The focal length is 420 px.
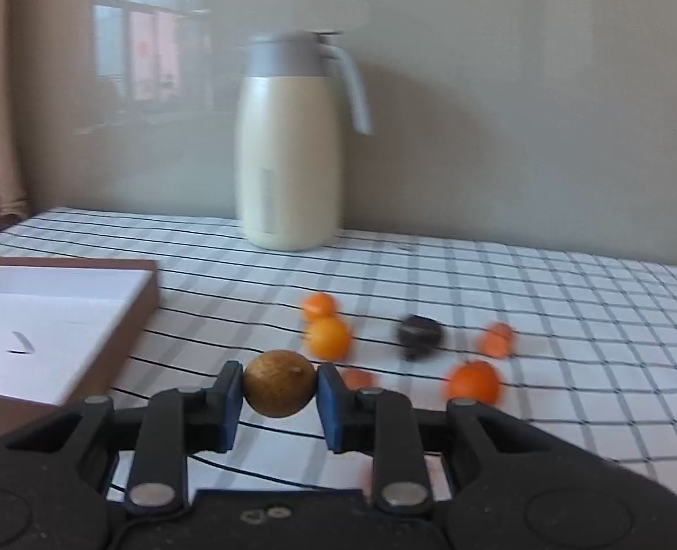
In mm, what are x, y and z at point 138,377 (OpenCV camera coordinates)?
(-152, 80, 299)

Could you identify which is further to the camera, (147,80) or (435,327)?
(147,80)

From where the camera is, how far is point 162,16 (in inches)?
21.78

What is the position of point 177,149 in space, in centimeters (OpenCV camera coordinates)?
(-25.6, -20.5, 63.9)

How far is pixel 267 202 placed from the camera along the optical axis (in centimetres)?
50.5

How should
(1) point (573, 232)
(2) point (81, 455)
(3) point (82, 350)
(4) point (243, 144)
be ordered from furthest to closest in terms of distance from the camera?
(1) point (573, 232), (4) point (243, 144), (3) point (82, 350), (2) point (81, 455)

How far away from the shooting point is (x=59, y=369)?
28.9cm

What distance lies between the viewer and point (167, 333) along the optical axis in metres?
0.36

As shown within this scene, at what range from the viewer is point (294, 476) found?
23.2 cm

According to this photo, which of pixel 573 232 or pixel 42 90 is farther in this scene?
pixel 42 90

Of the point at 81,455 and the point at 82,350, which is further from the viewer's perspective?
the point at 82,350

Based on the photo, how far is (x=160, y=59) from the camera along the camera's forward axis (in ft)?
1.91

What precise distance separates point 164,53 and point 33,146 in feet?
1.22

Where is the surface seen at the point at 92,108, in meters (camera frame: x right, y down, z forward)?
(-0.429, -0.301, 0.633)

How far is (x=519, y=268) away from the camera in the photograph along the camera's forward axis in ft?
1.70

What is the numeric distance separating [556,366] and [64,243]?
0.64 m

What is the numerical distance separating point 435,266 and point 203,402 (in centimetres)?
44.4

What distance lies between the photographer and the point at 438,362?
1.119ft

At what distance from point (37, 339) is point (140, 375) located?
120 mm

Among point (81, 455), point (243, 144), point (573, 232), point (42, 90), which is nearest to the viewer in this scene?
point (81, 455)

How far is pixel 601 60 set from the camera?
1.542 ft

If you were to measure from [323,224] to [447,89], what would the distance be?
255 mm

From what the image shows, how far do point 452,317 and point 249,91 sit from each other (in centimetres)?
34.4
